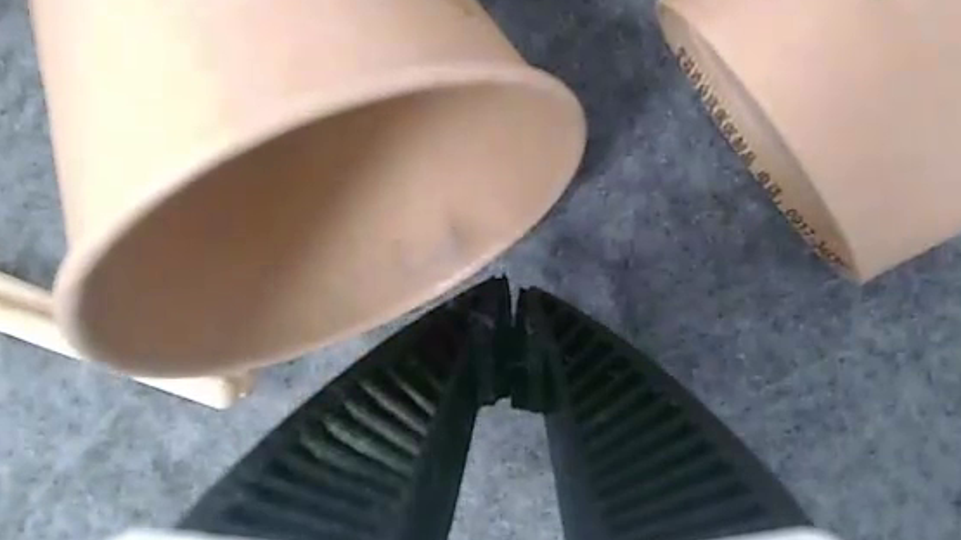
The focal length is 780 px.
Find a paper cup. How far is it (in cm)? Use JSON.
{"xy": [290, 96], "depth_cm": 8.1}
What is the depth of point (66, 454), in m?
0.15
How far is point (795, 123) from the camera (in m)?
0.10
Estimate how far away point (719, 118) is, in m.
0.15
